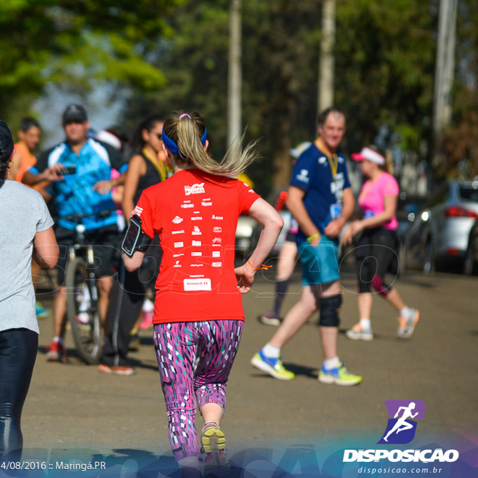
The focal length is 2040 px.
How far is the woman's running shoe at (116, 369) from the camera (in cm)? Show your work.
Edges: (97, 368), (134, 371)
Physical size across the line of sight ≈ 29.3 cm
Size in pixels = √((134 - 97)² + (371 - 368)²) = 37 px
Depth = focal length · physical size / size in pixels = 2040 · 29.3 / 37 = 1615.5 cm
